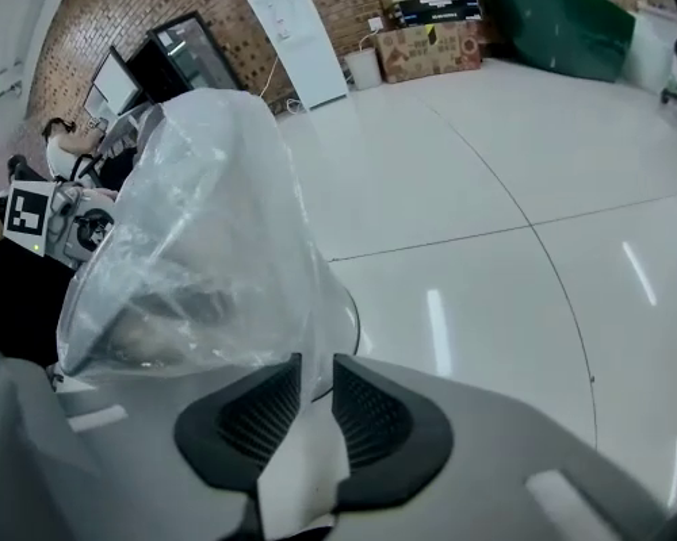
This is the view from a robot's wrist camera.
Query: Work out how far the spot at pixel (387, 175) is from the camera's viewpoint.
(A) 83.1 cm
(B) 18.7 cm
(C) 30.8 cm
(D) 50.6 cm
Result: (D) 50.6 cm
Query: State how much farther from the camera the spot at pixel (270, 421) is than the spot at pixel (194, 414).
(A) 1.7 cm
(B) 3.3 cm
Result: (B) 3.3 cm
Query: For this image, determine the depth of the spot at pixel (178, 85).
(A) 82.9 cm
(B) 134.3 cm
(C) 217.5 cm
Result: (A) 82.9 cm
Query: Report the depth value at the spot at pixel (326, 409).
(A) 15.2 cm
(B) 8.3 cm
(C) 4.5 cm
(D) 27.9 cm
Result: (D) 27.9 cm
